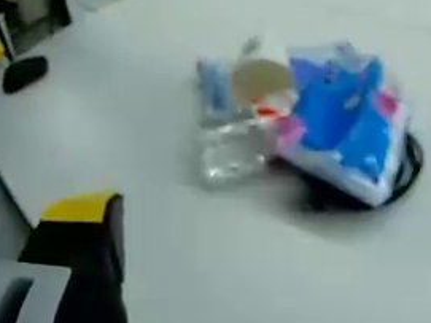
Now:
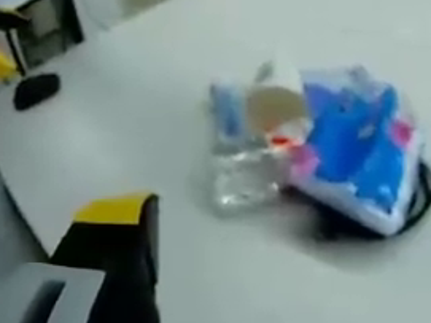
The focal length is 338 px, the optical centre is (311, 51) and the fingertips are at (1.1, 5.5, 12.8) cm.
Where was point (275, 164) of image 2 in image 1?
[262, 135]
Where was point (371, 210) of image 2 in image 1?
[357, 179]
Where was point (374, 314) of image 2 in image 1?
[363, 285]
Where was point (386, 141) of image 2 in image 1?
[371, 112]
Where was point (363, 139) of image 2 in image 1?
[348, 109]
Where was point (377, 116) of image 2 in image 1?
[363, 87]
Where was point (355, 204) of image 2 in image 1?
[341, 173]
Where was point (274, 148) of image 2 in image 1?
[260, 119]
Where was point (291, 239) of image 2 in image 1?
[279, 210]
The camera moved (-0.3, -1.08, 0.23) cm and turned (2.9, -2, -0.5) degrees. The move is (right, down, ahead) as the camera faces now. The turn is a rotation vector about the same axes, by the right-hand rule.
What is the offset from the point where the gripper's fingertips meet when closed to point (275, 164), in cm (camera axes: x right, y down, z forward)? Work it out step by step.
Same point in image 1: (262, 135)
Lens distortion: too large to triangulate
Depth by eye ≈ 29.0 cm
Right of the camera ≈ -3.2 cm
Down from the camera ≈ 10.1 cm
Offset = (right, down, depth) - fingertips = (-3.2, 10.1, 29.0) - (1.1, 5.5, 12.8) = (-4.3, 4.6, 16.2) cm
Between the fingers? no
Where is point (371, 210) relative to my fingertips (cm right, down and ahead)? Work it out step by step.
Same point in image 1: (357, 179)
Lens distortion: too large to triangulate
Depth by eye ≈ 22.9 cm
Right of the camera ≈ 4.5 cm
Down from the camera ≈ 11.8 cm
Offset = (right, down, depth) - fingertips = (4.5, 11.8, 22.9) - (1.1, 5.5, 12.8) = (3.4, 6.3, 10.1) cm
Between the fingers? no
